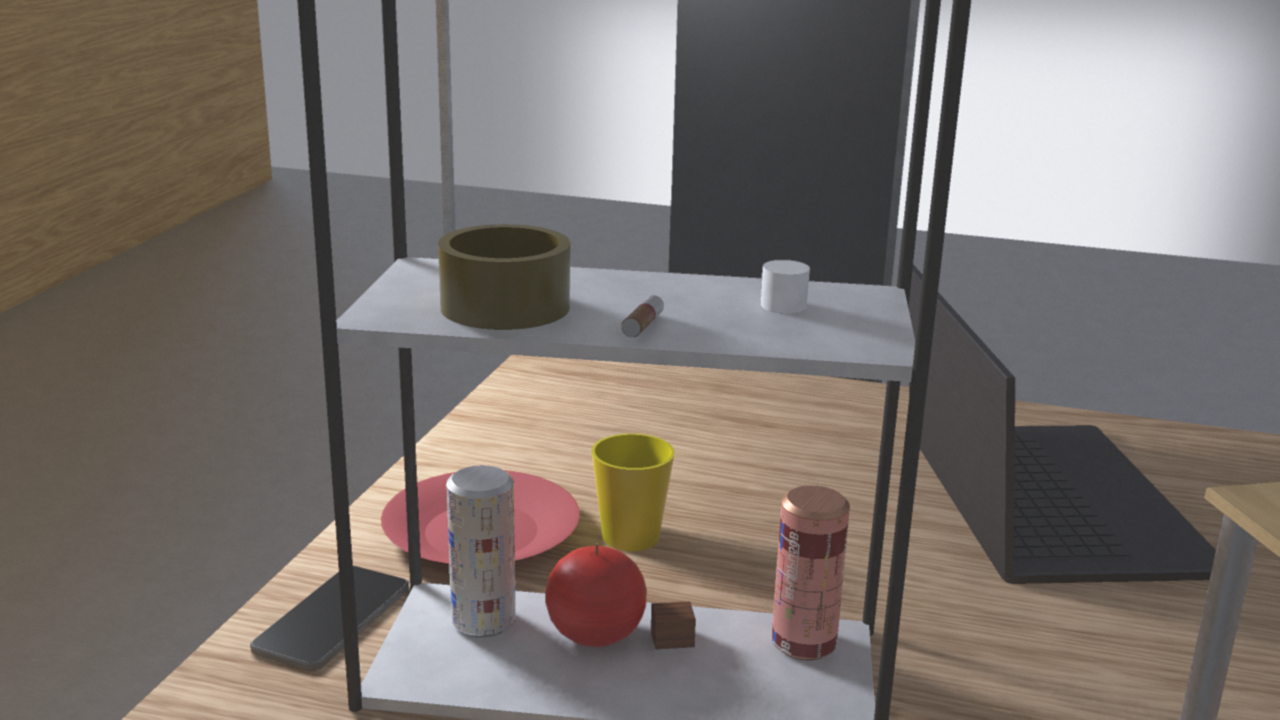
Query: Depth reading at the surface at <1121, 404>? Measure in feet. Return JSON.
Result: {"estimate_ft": 12.0}
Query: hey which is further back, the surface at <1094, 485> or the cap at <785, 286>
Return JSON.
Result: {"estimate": "surface at <1094, 485>"}
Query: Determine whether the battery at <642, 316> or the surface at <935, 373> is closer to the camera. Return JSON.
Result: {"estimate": "battery at <642, 316>"}
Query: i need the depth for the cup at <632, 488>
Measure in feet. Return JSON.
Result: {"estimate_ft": 3.8}
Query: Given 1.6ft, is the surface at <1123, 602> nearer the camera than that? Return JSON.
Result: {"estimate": false}
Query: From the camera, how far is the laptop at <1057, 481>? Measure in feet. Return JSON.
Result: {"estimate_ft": 4.4}
